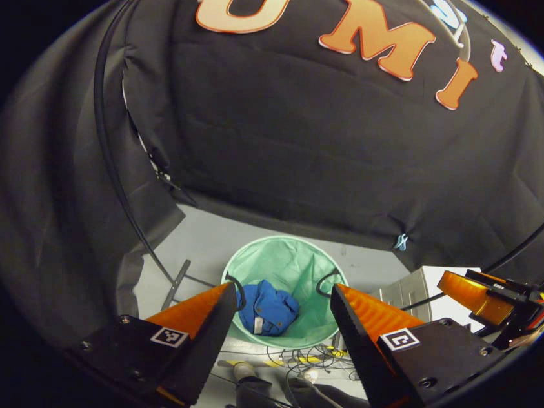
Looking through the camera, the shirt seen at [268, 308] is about 63 centimetres away.
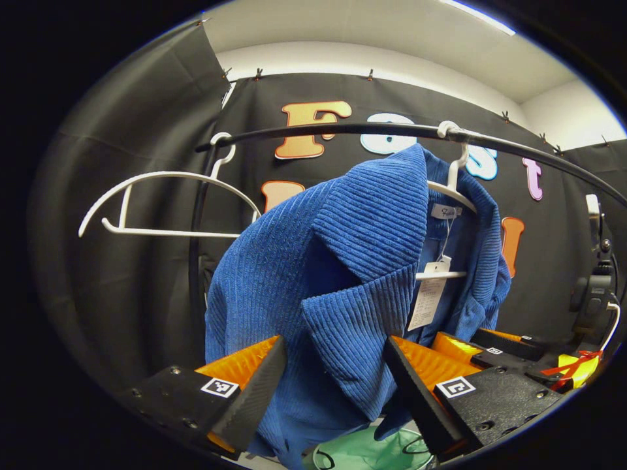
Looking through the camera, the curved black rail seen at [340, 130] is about 22 centimetres away.
